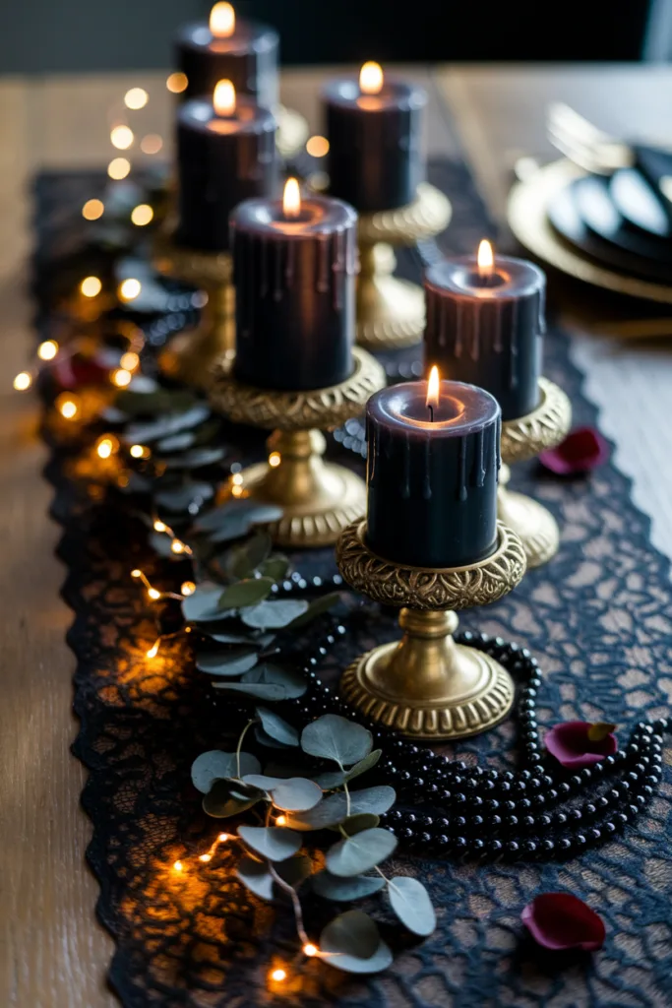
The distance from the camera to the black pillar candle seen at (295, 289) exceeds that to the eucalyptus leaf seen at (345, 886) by 25 centimetres.
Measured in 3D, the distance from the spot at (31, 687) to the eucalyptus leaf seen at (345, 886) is 25 centimetres.
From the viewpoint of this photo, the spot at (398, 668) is 114 centimetres away.
